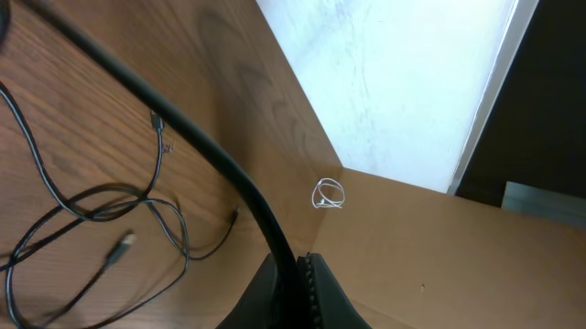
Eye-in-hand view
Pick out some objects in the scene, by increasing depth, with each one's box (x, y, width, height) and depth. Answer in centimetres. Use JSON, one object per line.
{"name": "black USB cable", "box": [0, 81, 238, 248], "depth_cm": 28.3}
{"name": "white coiled cable", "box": [311, 178, 34, 30], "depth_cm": 102.4}

